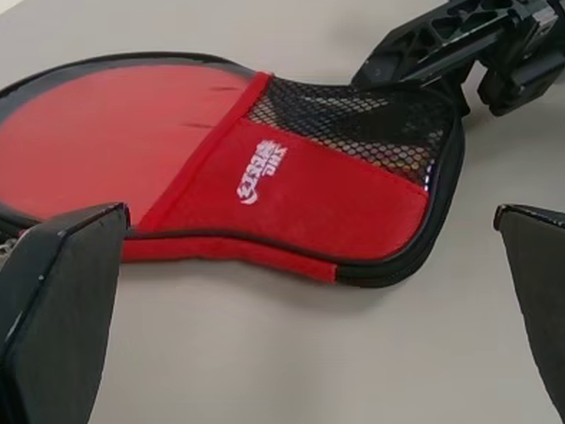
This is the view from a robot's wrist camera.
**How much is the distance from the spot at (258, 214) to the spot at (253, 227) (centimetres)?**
0.7 cm

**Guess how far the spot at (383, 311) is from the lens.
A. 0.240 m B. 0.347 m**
A

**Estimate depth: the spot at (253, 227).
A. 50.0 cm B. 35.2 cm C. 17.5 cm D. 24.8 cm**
D

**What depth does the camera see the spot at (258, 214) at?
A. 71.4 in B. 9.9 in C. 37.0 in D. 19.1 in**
B

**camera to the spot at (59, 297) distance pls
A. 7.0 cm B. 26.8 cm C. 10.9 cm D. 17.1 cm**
A

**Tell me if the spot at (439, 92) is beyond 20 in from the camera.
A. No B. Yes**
A

